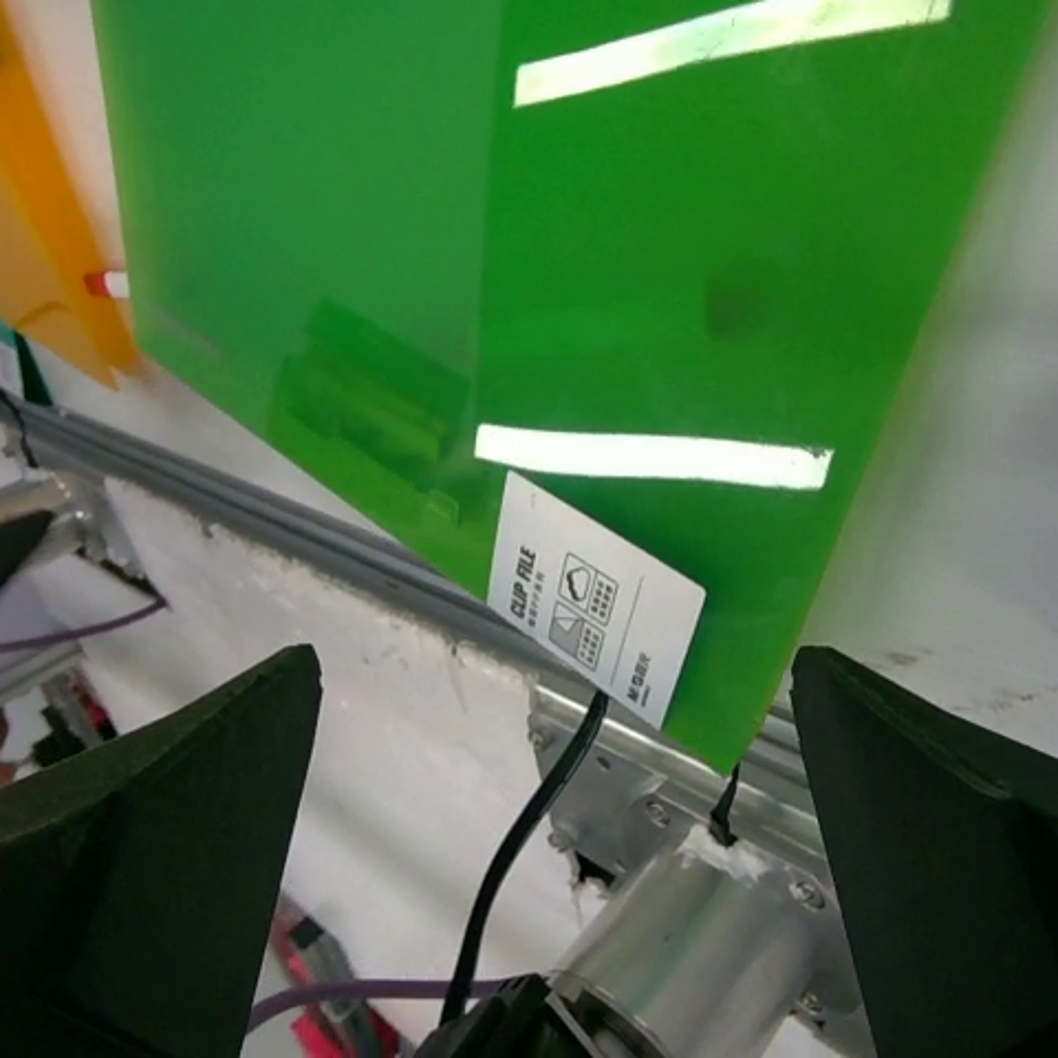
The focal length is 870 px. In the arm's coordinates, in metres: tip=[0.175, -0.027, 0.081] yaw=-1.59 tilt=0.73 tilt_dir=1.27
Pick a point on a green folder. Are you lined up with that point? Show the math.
Green folder: pixel (417, 221)
Spot straight below the gripper: (787, 471)
Gap right in the picture ≈ -0.128 m
Gap up in the picture ≈ 0.029 m
Picture right, in the arm's axes = (cos(yaw), sin(yaw)) = (cos(-1.59), sin(-1.59)) = (-0.019, -1.000)
Picture up, in the arm's axes = (-sin(yaw), cos(yaw)) = (1.000, -0.019)
Move = gap right × picture right + gap up × picture up = -0.128 × (-0.019, -1.000) + 0.029 × (1.000, -0.019) = (0.031, 0.127) m
Goal = tip + move = (0.175, -0.027) + (0.031, 0.127) = (0.206, 0.100) m
Distance to move = √(0.031² + 0.127²) = 0.131 m
Lined up (within 0.02 m)? 0.131 ≥ 0.02, so no
